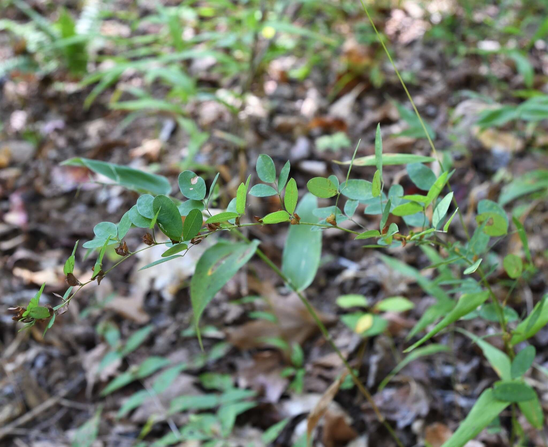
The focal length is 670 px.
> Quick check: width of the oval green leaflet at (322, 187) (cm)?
0.8 centimeters
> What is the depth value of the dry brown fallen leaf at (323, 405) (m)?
0.375 meters
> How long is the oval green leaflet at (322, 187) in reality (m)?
0.012 meters
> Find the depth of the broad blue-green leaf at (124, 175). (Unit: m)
0.343 meters
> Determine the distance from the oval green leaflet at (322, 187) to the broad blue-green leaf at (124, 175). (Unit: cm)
12.0 centimeters
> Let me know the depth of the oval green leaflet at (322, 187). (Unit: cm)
27.0 centimeters
